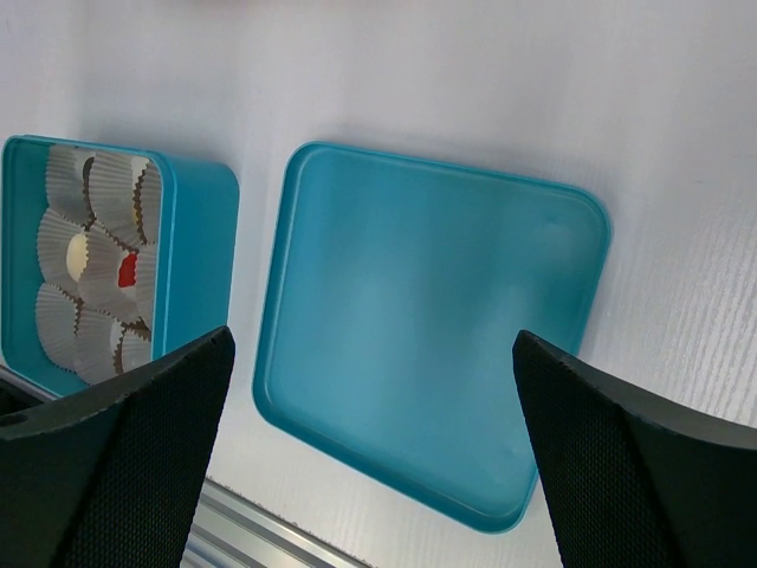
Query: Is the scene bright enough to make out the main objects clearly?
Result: Yes, it's well lit.
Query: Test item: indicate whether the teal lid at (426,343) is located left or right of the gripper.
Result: right
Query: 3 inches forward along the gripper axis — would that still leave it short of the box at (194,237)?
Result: yes
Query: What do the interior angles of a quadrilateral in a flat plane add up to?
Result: They add up to 360 degrees.
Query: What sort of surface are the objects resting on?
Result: They are resting on a plain, pale whitish surface.
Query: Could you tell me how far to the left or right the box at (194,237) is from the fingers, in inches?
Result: left: 4.5
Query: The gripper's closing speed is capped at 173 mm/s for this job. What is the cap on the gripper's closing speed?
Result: 173 mm/s
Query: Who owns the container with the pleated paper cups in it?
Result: Can't tell from the photo.
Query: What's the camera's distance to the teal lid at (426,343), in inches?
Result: 10.3
